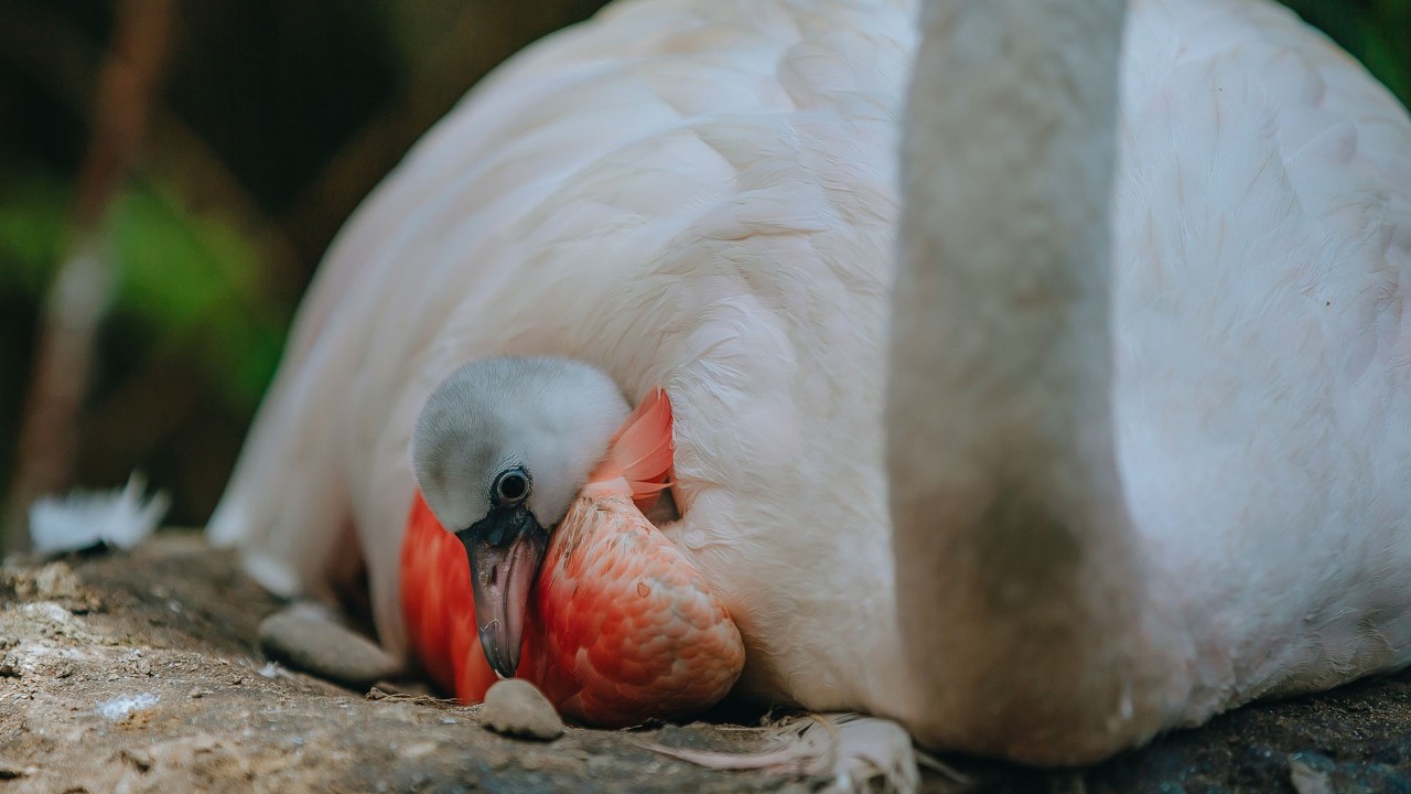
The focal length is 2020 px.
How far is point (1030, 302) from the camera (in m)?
0.30
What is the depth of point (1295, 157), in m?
0.38
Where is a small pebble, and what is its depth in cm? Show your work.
Location: (325, 648)
Edge pixels: (260, 626), (396, 673)
Apparent span = sqrt((396 - 260)**2 + (673 - 626)**2) = 144 px
Physical span ~ 3.0 cm
Distance = focal length * physical span / apparent span = 2020 * 3.0 / 144 = 42.1 cm
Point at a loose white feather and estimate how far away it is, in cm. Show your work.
Location: (96, 517)
Edge pixels: (30, 530), (170, 503)
Apparent span = sqrt((170 - 30)**2 + (530 - 503)**2) = 143 px
Physical span ~ 3.8 cm
Distance = focal length * physical span / apparent span = 2020 * 3.8 / 143 = 53.7 cm
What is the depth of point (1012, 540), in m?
0.30
